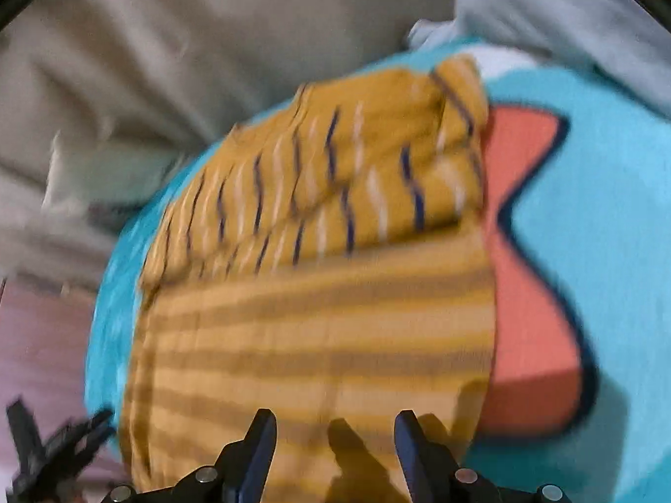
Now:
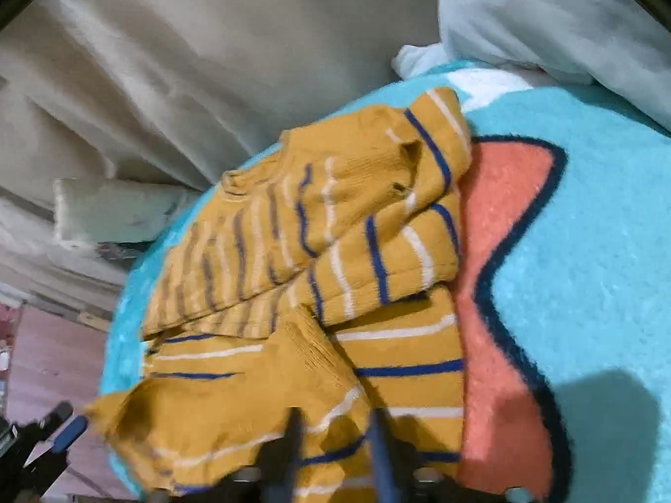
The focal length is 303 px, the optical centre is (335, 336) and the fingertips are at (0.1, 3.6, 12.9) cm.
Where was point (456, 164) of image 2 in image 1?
[477, 116]
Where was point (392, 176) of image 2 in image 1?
[421, 120]
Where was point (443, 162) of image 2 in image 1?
[466, 113]
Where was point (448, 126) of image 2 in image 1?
[470, 86]
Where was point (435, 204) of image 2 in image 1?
[461, 145]
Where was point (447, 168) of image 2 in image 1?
[469, 119]
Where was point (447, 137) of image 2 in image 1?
[469, 94]
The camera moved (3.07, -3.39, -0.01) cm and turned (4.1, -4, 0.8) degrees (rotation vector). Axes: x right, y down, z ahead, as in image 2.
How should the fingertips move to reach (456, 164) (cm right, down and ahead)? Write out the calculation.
Match in image 1: (477, 116)
Lens distortion: too large to triangulate
Depth by eye ~ 14.4 cm
Right of the camera ~ 7.0 cm
Down from the camera ~ -10.0 cm
Offset = (right, down, depth) - fingertips = (7.0, -10.0, 14.4) - (0.1, 3.6, 12.9) = (6.9, -13.6, 1.5) cm
Is that point where the fingertips would close? no
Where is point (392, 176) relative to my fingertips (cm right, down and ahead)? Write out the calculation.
Match in image 1: (421, 120)
Lens distortion: too large to triangulate
Depth by eye ~ 16.3 cm
Right of the camera ~ 3.4 cm
Down from the camera ~ -9.7 cm
Offset = (right, down, depth) - fingertips = (3.4, -9.7, 16.3) - (0.1, 3.6, 12.9) = (3.3, -13.3, 3.4) cm
Is that point where the fingertips would close? no
